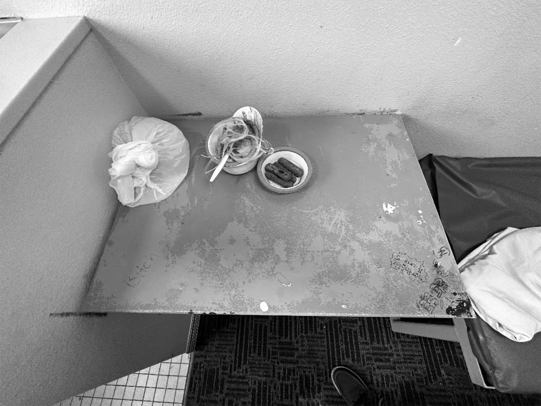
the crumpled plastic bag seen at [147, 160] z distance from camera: 86 cm
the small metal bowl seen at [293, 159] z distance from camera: 94 cm
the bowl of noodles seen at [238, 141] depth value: 91 cm
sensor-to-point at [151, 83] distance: 94 cm
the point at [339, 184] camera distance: 91 cm
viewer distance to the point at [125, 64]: 89 cm
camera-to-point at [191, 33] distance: 81 cm
